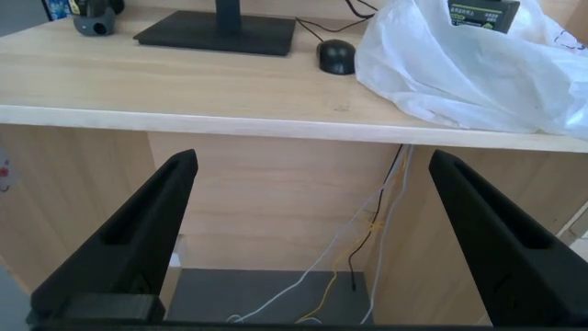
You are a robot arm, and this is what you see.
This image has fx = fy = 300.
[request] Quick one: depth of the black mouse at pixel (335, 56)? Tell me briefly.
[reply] 38.8 centimetres or so.
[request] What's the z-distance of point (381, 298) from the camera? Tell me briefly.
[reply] 100.0 centimetres or so.
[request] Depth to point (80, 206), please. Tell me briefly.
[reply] Looks like 57.3 centimetres.
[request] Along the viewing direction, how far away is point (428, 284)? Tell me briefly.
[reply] Around 71.6 centimetres.
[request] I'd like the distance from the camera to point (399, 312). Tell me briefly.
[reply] Point (399, 312) sits about 87.1 centimetres away.
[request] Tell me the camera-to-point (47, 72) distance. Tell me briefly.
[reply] Looks like 33.4 centimetres.
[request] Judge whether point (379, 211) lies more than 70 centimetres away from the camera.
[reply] yes
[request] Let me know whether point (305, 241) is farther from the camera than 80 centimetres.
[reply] yes
